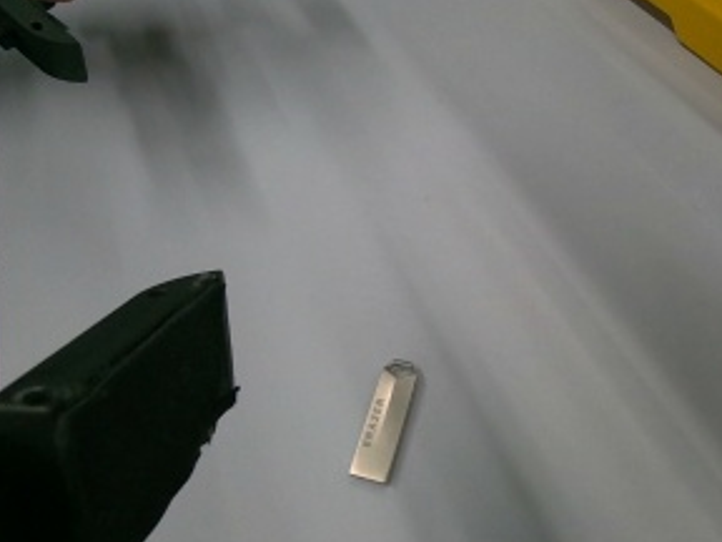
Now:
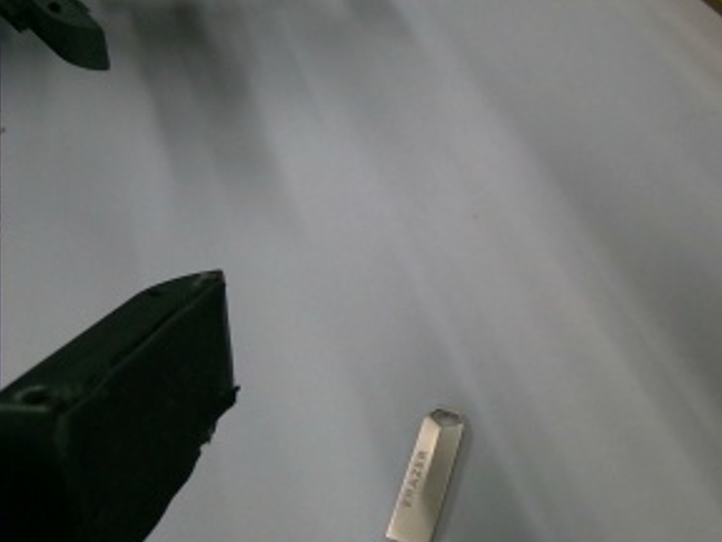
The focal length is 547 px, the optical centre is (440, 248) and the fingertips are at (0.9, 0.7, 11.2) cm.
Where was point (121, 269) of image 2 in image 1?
[111, 274]
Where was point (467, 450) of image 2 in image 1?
[421, 398]
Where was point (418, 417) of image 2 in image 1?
[377, 375]
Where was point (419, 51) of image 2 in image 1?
[376, 59]
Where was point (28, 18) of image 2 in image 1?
[14, 38]
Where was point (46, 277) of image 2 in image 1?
[39, 280]
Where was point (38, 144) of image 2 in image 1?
[27, 161]
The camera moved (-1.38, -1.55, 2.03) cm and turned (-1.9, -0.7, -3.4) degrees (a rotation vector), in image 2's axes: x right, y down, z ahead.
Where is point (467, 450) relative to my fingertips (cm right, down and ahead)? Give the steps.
In image 1: (421, 398)
Lens distortion: small
Without the rotation = (421, 398) rotated by (1.9, 0.7, 3.4) degrees = (420, 377)
Shift in y = 377 - 450 = -73 px
Pixels from centre = 377 - 248 = 129 px
Depth = (focal length * move down - pixels from centre * move ahead) / shift = (547 * (-1.55) - 129 * 2.03) / (-73) = (-847.85 - 261.87) / (-73) = -1109.72 / (-73) = 15.2 cm
Right of the camera = (x - centre x) * depth / focal length = (467 - 440) * 15.2 / 547 = 0.8 cm
Down from the camera = (y - centre y) * depth / focal length = (450 - 248) * 15.2 / 547 = 5.6 cm
From the fingertips = (right, down, depth) - fingertips = (0.8, 5.6, 15.2) - (0.9, 0.7, 11.2) = (-0.1, 4.9, 4.0) cm
Between the fingers? no
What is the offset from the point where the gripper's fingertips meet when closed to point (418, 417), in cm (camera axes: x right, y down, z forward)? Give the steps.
In image 1: (377, 375)
Lens distortion: small
Without the rotation = (377, 375) rotated by (1.9, 0.7, 3.4) degrees = (377, 352)
Shift in y = 352 - 417 = -65 px
Pixels from centre = 352 - 248 = 104 px
Depth = (focal length * move down - pixels from centre * move ahead) / shift = (547 * (-1.55) - 104 * 2.03) / (-65) = (-847.85 - 211.12) / (-65) = -1058.97 / (-65) = 16.3 cm
Right of the camera = (x - centre x) * depth / focal length = (418 - 440) * 16.3 / 547 = -0.7 cm
Down from the camera = (y - centre y) * depth / focal length = (417 - 248) * 16.3 / 547 = 5.0 cm
From the fingertips = (right, down, depth) - fingertips = (-0.7, 5.0, 16.3) - (0.9, 0.7, 11.2) = (-1.6, 4.3, 5.1) cm
Between the fingers? no
